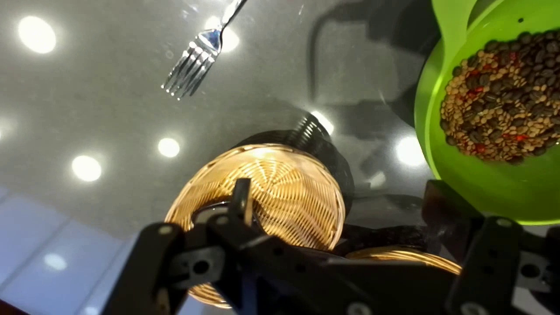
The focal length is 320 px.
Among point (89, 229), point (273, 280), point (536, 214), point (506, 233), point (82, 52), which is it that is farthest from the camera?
point (89, 229)

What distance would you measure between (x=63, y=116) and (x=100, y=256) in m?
0.203

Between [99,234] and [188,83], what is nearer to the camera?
[188,83]

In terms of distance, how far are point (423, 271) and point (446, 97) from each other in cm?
24.5

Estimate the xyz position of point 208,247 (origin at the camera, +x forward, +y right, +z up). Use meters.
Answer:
(0.110, -0.025, -0.031)

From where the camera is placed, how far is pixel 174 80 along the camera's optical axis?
0.312m

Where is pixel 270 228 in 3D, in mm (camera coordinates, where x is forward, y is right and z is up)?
(372, -12, -81)

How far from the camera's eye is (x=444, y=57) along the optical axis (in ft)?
0.670

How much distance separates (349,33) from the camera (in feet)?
0.924

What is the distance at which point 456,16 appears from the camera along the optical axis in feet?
0.635

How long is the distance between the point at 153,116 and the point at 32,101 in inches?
5.05

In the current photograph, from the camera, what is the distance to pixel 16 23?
298mm

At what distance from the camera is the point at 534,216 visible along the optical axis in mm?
264

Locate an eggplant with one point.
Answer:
[205, 213]

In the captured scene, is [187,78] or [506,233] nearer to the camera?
[506,233]

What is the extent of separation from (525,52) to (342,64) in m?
0.151

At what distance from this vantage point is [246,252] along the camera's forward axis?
0.091 m

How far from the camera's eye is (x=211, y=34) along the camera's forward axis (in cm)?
28.7
